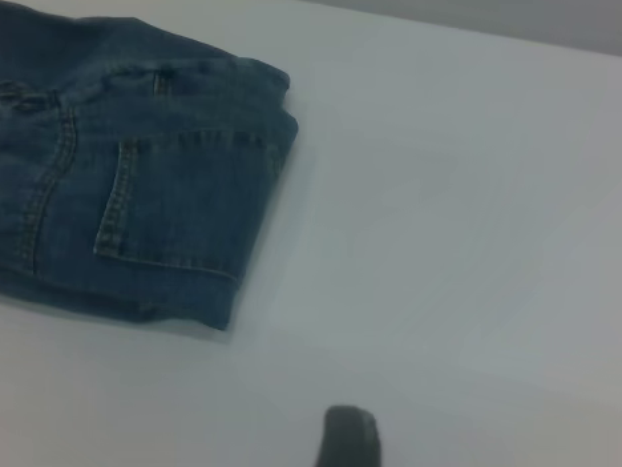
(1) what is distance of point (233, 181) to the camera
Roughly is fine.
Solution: About 21 inches
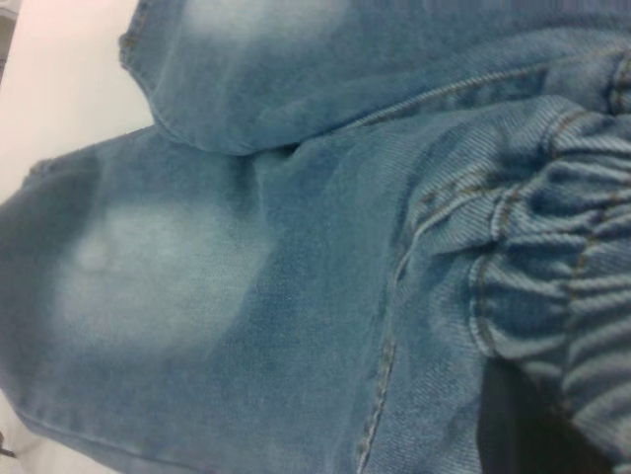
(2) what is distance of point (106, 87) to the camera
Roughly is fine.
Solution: About 22 inches
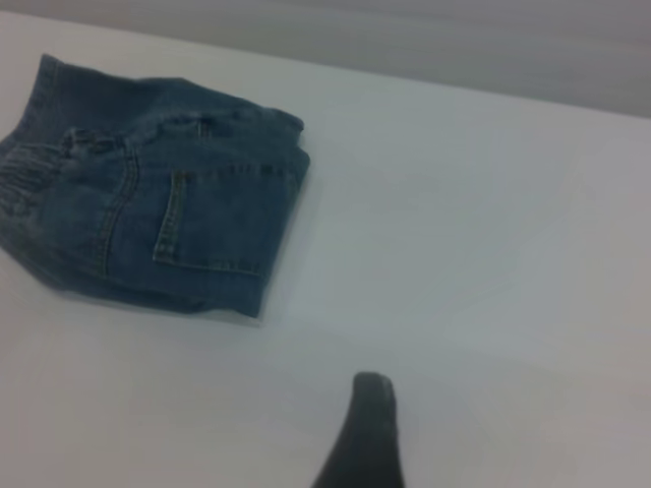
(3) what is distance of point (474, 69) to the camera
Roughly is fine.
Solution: About 29 inches
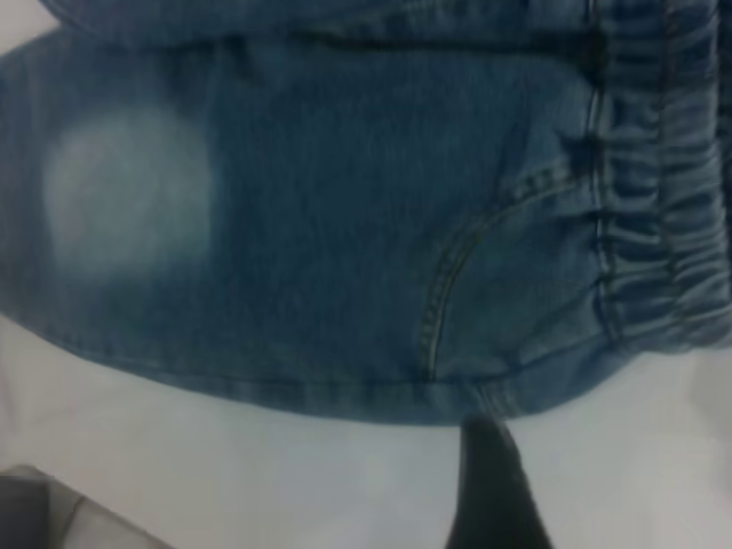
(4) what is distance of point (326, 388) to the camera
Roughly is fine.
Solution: About 13 inches
